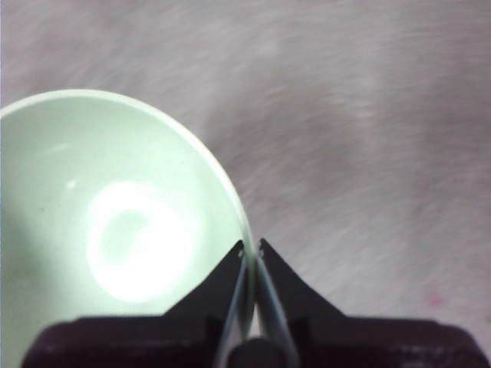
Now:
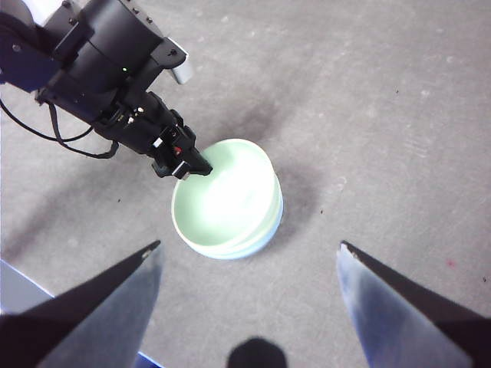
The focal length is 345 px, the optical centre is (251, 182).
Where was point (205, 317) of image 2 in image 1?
out of view
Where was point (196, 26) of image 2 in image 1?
out of view
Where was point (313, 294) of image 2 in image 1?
out of view
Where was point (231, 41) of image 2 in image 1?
out of view
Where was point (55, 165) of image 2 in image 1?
out of view
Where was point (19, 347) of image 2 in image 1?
on the gripper
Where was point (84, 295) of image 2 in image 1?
on the gripper
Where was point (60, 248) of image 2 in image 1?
out of view
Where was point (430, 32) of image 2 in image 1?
out of view
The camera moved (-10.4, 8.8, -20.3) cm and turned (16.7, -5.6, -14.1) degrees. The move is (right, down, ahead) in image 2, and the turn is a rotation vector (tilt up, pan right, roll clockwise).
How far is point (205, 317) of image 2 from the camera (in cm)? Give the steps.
In image 1: out of view, so can't triangulate
Depth ≈ 41.7 cm
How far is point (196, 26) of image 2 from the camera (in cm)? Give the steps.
In image 1: out of view, so can't triangulate
Depth ≈ 70.9 cm
